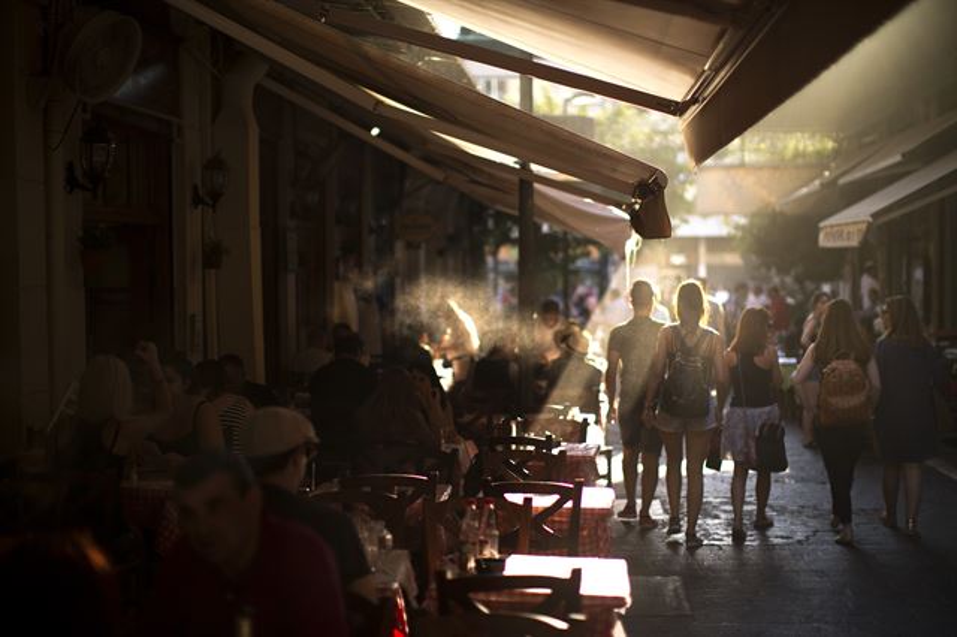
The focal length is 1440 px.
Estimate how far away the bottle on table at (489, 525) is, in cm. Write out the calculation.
Edge pixels: (488, 499), (488, 558)
True size ~ 25.9 cm
Apparent size = 558 - 499 = 59 px
Distance = focal length * true size / apparent size = 1440 * 25.9 / 59 = 632.1 cm
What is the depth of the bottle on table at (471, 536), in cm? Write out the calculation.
Edge pixels: (472, 499), (467, 573)
True size ~ 31.5 cm
Apparent size = sqrt((472 - 467)**2 + (573 - 499)**2) = 74 px
Distance = focal length * true size / apparent size = 1440 * 31.5 / 74 = 613.0 cm
